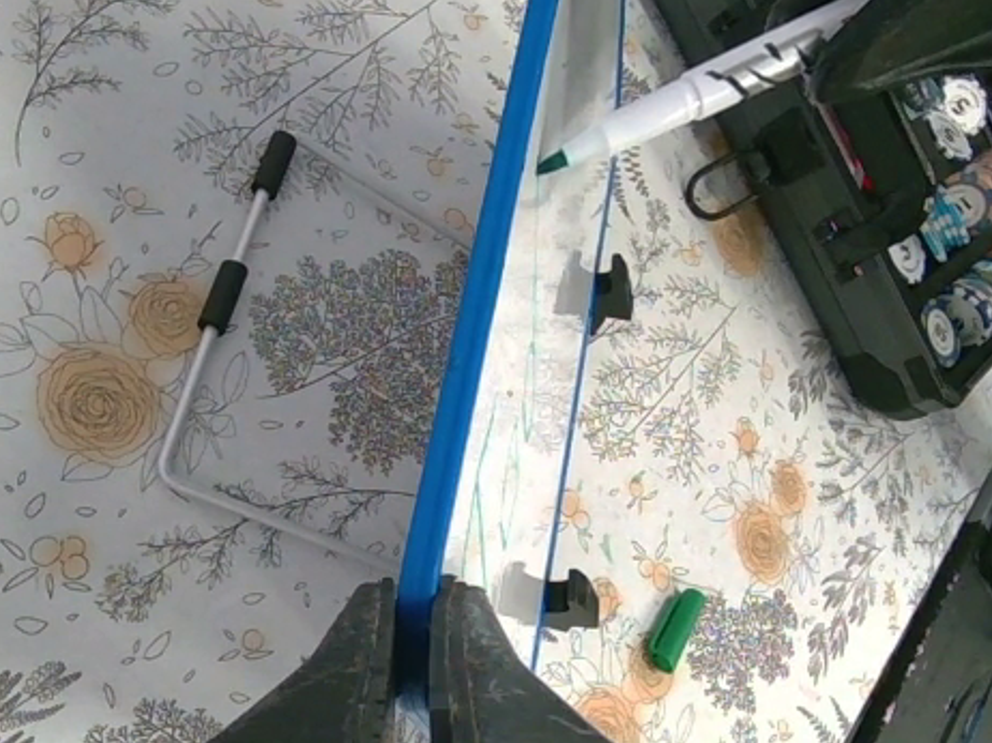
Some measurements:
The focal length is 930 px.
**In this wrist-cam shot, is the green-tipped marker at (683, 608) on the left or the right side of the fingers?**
right

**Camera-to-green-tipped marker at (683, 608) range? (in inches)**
16.4

